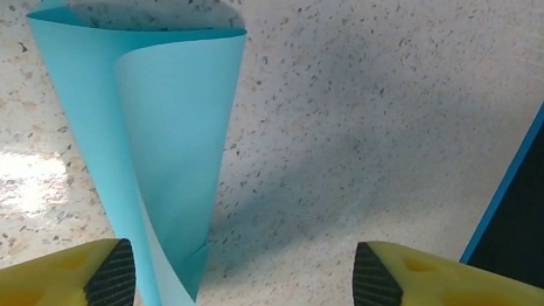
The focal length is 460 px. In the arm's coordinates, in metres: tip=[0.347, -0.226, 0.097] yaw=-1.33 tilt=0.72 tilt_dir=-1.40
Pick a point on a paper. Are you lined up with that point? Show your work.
Paper: pixel (147, 96)
Going straight down, the gripper lands at: (78, 107)
Error right in the picture ≈ 0.025 m
Error up in the picture ≈ -0.005 m, ignoring height (the point only appears above the landing spot because of the viewpoint)
Picture right, in the arm's axes = (cos(yaw), sin(yaw)) = (cos(-1.33), sin(-1.33)) = (0.238, -0.971)
Picture up, in the arm's axes = (-sin(yaw), cos(yaw)) = (0.971, 0.238)
Move = error right × picture right + error up × picture up = 0.025 × (0.238, -0.971) + (-0.005) × (0.971, 0.238) = (0.001, -0.025) m
New position = tip + move = (0.347, -0.226) + (0.001, -0.025) = (0.348, -0.251) m
Length of the move = √(0.001² + (-0.025)²) = 0.025 m
Lined up (within 0.02 m)? 0.025 ≥ 0.02, so no
